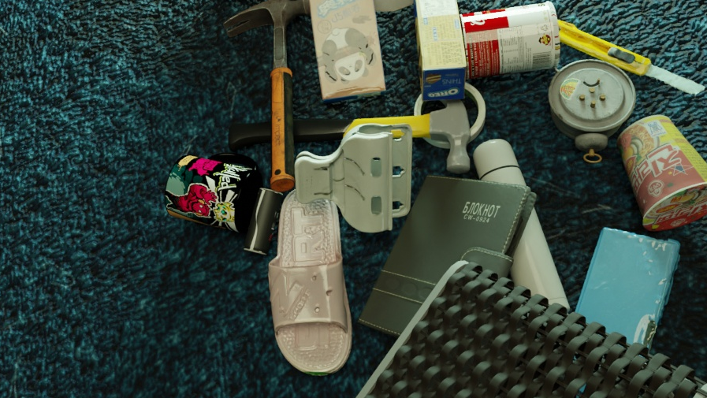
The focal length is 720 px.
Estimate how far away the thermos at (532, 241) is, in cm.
86.4
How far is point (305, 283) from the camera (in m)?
0.843
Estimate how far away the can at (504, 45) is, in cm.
94.3
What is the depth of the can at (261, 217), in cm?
91.9
